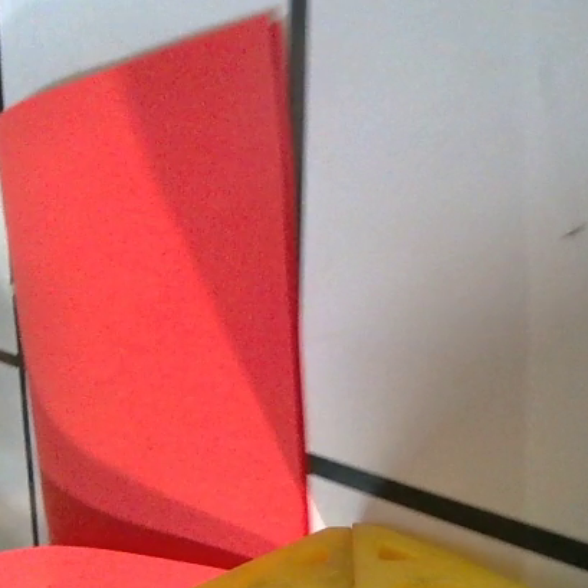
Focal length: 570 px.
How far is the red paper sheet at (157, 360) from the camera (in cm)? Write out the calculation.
True size ≈ 10.5 cm
Opposite edges: (137, 58), (170, 556)
Size in pixels = √((170 - 137)² + (556 - 58)²) = 499 px
Distance from the camera = focal length · true size / size in pixels = 570 · 10.5 / 499 = 12.0 cm
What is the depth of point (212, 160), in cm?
10.2
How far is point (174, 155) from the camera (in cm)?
10.8
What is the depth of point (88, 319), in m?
0.134
